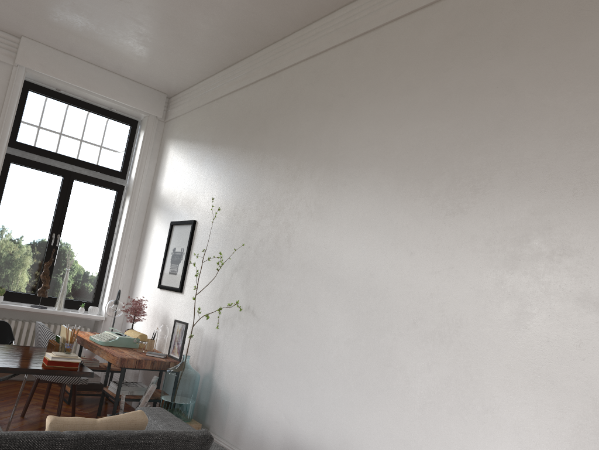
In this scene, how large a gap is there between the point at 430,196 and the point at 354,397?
1382 mm

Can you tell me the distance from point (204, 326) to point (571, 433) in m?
3.55

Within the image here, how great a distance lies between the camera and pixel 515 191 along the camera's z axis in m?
2.79

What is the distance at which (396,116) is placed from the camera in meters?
3.63

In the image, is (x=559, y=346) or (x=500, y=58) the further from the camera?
(x=500, y=58)

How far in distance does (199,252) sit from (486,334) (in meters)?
3.52

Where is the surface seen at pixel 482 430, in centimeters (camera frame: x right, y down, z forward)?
(93, 99, 265)

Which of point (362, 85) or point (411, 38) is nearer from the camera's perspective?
point (411, 38)

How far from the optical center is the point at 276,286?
4.32 meters

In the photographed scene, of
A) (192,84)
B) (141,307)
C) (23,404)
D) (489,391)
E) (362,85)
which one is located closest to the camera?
(489,391)

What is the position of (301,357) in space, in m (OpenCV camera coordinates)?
(0.02, 0.91, 3.88)

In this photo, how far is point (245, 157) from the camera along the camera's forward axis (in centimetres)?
521

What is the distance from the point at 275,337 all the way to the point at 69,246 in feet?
12.6

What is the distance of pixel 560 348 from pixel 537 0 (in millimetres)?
1930

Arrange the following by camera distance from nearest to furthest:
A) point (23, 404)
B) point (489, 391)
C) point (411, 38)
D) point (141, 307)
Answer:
point (489, 391) < point (411, 38) < point (23, 404) < point (141, 307)

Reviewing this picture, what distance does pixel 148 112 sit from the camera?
22.8 ft

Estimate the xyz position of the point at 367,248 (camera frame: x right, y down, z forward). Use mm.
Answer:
(467, 85, 3582)

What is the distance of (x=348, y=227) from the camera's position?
378 centimetres

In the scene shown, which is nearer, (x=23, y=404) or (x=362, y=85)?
(x=362, y=85)

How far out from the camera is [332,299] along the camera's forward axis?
3.75m

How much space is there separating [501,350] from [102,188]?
5.83 meters

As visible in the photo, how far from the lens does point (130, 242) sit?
22.7 ft

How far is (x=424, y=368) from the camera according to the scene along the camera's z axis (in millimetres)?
3003
